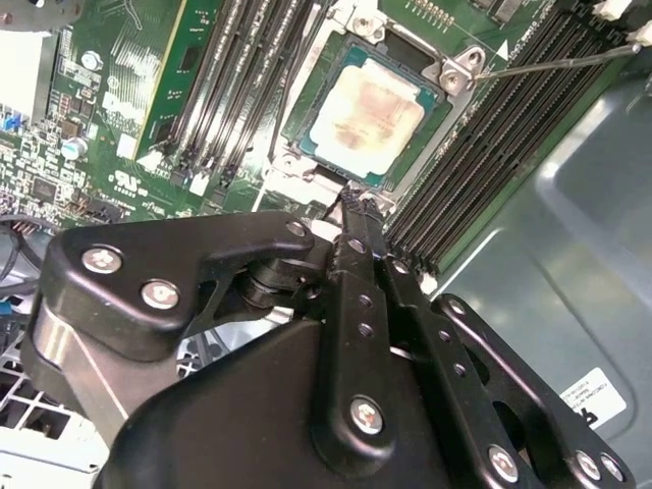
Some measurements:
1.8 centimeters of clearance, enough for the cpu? No
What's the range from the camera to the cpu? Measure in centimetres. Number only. 18.4
